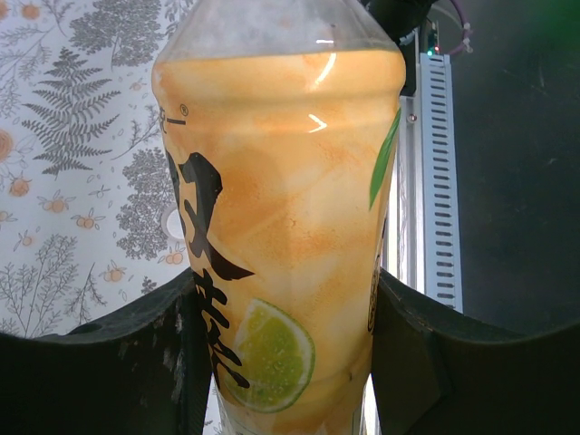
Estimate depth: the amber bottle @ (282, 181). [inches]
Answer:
I'd estimate 2.7 inches.
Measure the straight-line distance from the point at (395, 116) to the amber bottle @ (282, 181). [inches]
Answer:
The distance is about 1.2 inches.
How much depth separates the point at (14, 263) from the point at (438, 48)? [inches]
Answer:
Looks like 4.9 inches.
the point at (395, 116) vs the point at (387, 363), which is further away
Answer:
The point at (387, 363) is further away.
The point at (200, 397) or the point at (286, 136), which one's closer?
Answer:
The point at (286, 136), by the look of it.
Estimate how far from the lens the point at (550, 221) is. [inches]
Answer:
Approximately 15.8 inches.
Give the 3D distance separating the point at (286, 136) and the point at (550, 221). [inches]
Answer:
~17.8 inches
